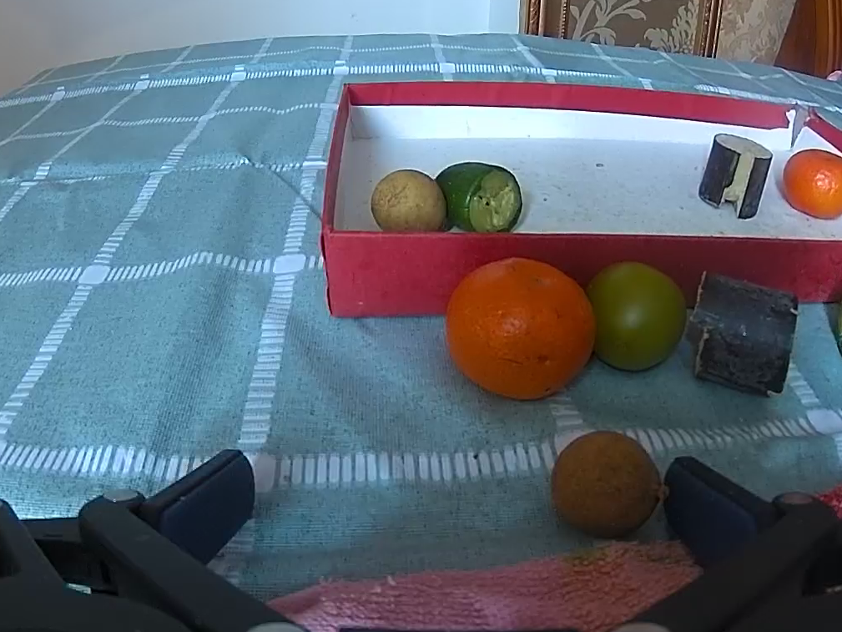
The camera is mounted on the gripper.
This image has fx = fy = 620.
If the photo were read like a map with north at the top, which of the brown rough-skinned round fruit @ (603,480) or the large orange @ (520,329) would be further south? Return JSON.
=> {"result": "the brown rough-skinned round fruit"}
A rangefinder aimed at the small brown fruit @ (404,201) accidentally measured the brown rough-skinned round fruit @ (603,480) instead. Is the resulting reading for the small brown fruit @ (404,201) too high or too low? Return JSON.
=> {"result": "too low"}
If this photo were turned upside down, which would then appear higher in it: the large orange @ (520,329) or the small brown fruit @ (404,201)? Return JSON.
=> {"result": "the large orange"}
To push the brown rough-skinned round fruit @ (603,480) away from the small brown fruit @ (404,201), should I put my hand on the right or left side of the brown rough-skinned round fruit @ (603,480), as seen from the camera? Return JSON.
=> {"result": "left"}
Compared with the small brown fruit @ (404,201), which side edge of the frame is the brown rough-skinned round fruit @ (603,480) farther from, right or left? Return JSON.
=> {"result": "left"}
